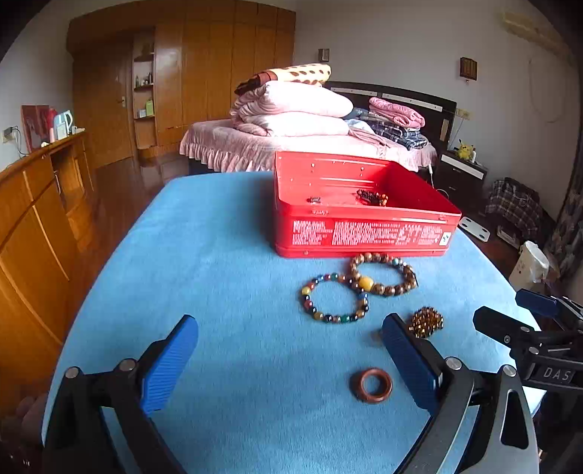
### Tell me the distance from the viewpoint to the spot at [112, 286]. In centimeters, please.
19.9 cm, roughly.

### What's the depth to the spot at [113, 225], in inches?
Roughly 50.0 in from the viewpoint.

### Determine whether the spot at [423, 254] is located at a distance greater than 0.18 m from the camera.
Yep

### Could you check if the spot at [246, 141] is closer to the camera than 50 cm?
Nope

